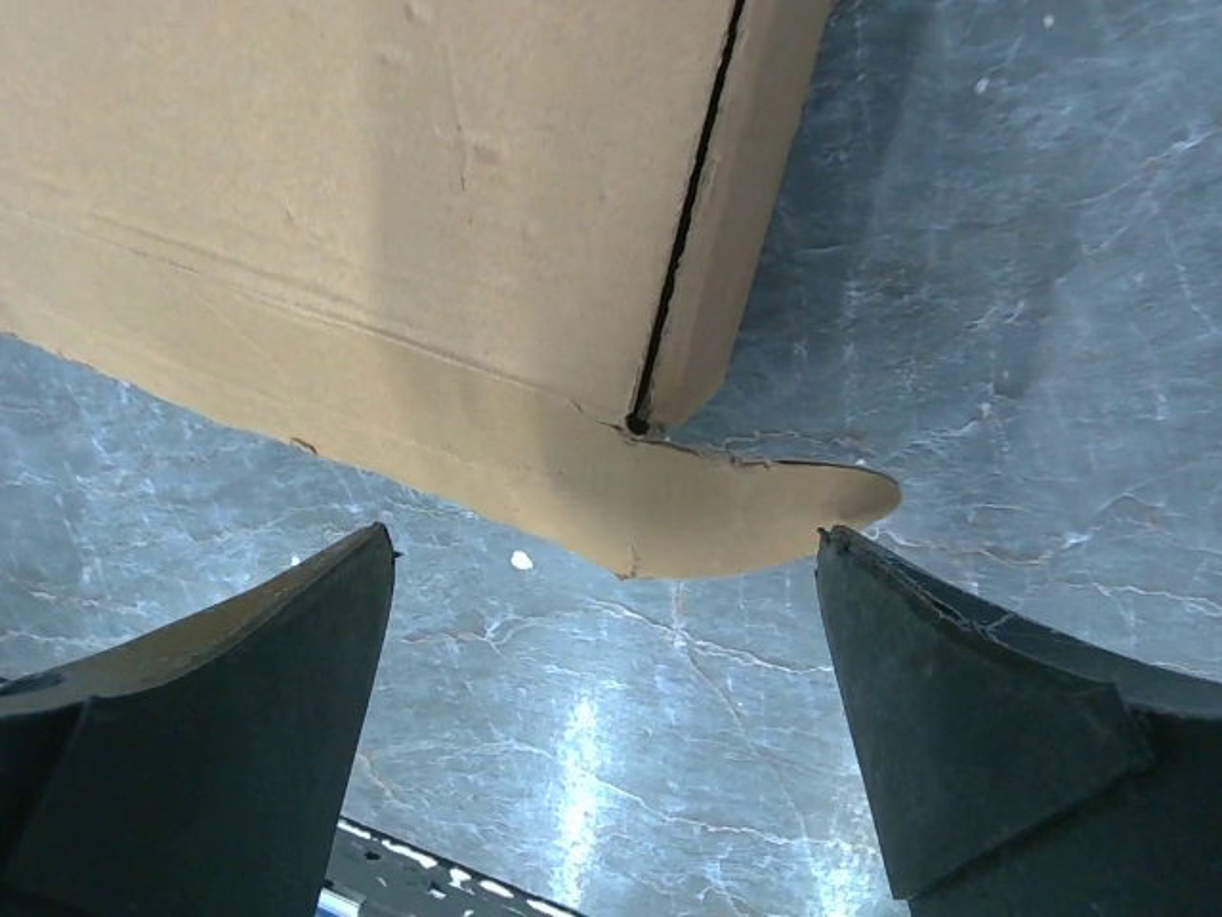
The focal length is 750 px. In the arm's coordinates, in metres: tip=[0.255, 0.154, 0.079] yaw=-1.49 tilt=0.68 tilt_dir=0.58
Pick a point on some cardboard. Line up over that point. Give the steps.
Cardboard: at (430, 243)
Spot straight below the gripper: (617, 528)
Gap right in the picture ≈ -0.036 m
Gap up in the picture ≈ 0.058 m
Picture right, in the arm's axes = (cos(yaw), sin(yaw)) = (cos(-1.49), sin(-1.49)) = (0.081, -0.997)
Picture up, in the arm's axes = (-sin(yaw), cos(yaw)) = (0.997, 0.081)
Move = gap right × picture right + gap up × picture up = -0.036 × (0.081, -0.997) + 0.058 × (0.997, 0.081) = (0.055, 0.041) m
Goal = tip + move = (0.255, 0.154) + (0.055, 0.041) = (0.310, 0.195) m
Distance to move = √(0.055² + 0.041²) = 0.069 m
Lined up before moving (within 0.02 m)? 0.069 ≥ 0.02, so no
